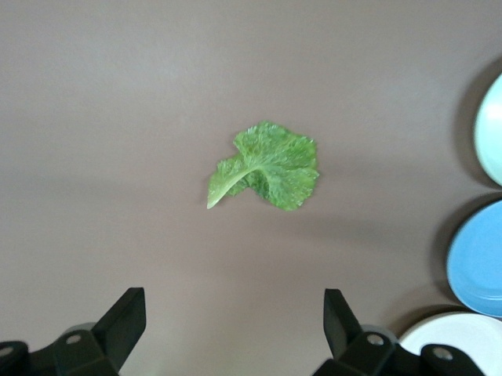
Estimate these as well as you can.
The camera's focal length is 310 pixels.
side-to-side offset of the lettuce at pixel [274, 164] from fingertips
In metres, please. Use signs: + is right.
0.040
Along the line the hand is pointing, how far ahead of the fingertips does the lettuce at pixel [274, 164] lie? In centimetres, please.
27.8
